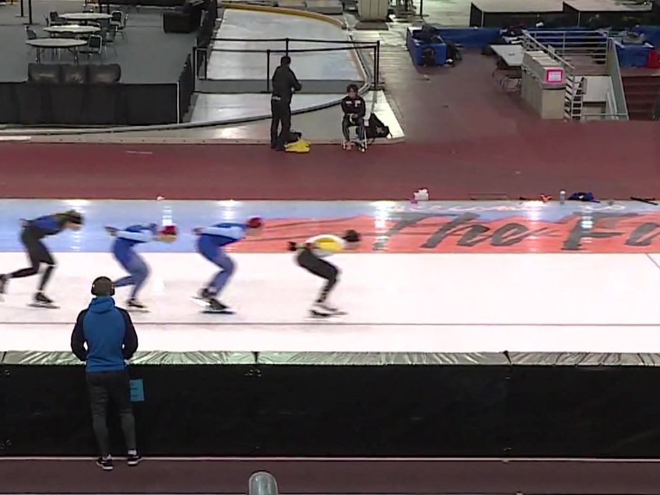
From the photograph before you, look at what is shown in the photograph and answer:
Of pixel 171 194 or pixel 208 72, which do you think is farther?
pixel 208 72

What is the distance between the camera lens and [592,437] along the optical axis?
7482mm

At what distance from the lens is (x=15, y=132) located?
17283 millimetres

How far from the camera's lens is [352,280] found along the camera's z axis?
425 inches

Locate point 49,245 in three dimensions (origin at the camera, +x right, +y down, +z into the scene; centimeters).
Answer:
(-297, -2, 1162)

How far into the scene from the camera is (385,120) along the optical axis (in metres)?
19.1

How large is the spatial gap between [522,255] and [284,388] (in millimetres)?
5063

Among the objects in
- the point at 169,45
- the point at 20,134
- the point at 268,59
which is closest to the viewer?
the point at 20,134

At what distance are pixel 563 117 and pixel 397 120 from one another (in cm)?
314

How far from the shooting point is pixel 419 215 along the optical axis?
1345 cm

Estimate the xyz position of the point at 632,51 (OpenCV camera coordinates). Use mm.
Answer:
(6731, -4367, 24167)

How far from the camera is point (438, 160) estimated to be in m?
16.6

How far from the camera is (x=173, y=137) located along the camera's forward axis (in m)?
17.3

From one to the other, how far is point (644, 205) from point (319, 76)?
34.3 feet

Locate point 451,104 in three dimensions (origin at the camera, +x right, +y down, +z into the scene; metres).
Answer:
(2.34, -2.75, 21.00)

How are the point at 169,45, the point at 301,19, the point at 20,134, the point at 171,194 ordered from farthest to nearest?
the point at 301,19, the point at 169,45, the point at 20,134, the point at 171,194

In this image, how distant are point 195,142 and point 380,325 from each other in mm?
8279

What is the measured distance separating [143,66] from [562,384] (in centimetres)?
1751

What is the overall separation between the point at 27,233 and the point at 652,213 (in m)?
7.70

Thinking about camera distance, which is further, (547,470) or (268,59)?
(268,59)

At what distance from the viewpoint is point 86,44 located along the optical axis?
2271 centimetres

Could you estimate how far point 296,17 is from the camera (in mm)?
34516
